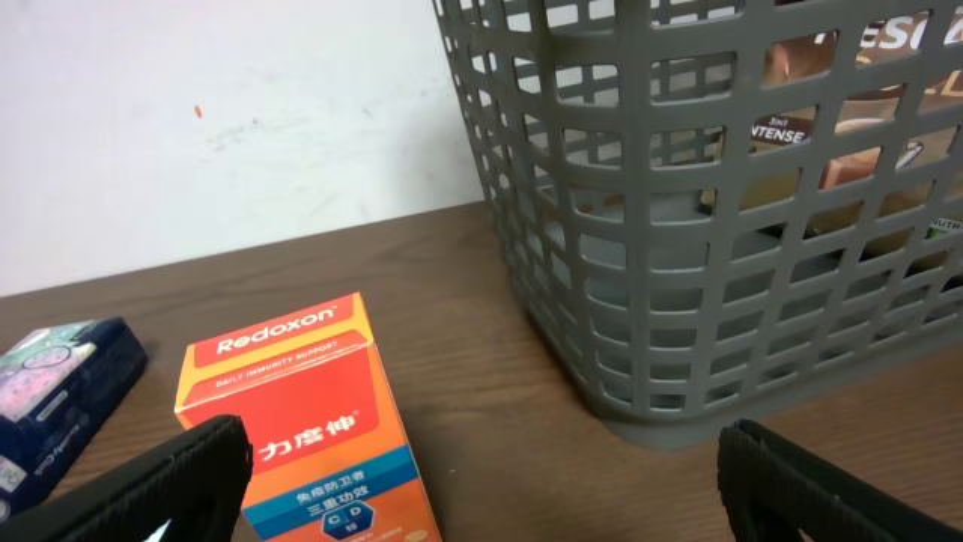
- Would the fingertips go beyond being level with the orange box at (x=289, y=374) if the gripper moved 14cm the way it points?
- yes
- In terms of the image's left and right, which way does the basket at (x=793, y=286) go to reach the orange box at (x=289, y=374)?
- left
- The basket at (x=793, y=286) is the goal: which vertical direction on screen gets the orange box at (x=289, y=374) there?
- up
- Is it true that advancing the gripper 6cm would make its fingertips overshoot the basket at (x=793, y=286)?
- no
